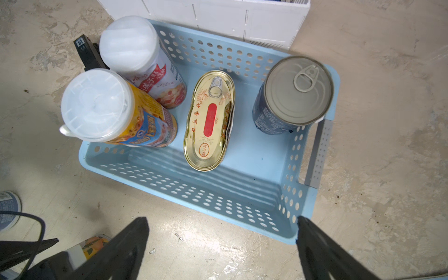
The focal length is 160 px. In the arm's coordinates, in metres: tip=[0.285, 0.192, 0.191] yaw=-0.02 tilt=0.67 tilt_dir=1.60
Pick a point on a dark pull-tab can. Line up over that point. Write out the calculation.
Dark pull-tab can: pixel (294, 94)
Spot straight below the gripper: (225, 192)
Offset right in the image: about 0.078 m
Offset up in the image: about 0.112 m
Image right, in the arm's axes = (cos(yaw), sin(yaw)) = (cos(-0.02), sin(-0.02)) = (1.000, -0.020)
Image up, in the arm's axes = (-sin(yaw), cos(yaw)) = (0.020, 1.000)
Move = offset right * image right + offset up * image up = 0.078 * (1.000, -0.020) + 0.112 * (0.020, 1.000) = (0.080, 0.110) m
Target = tip + move = (0.285, 0.192) + (0.080, 0.110) = (0.365, 0.302) m
Length of the move = sqrt(0.080^2 + 0.110^2) = 0.136 m
Lined up to begin with (within 0.02 m)? 0.136 >= 0.02, so no
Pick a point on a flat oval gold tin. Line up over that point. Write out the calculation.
Flat oval gold tin: pixel (209, 121)
Spot straight below the gripper: (225, 192)
Offset right in the image: about -0.026 m
Offset up in the image: about 0.104 m
Image right, in the arm's axes = (cos(yaw), sin(yaw)) = (cos(-0.02), sin(-0.02)) = (1.000, -0.020)
Image up, in the arm's axes = (-sin(yaw), cos(yaw)) = (0.020, 1.000)
Move = offset right * image right + offset up * image up = -0.026 * (1.000, -0.020) + 0.104 * (0.020, 1.000) = (-0.024, 0.105) m
Target = tip + move = (0.285, 0.192) + (-0.024, 0.105) = (0.261, 0.297) m
Length of the move = sqrt((-0.024)^2 + 0.105^2) = 0.108 m
Lined up to begin with (within 0.02 m)? 0.108 >= 0.02, so no
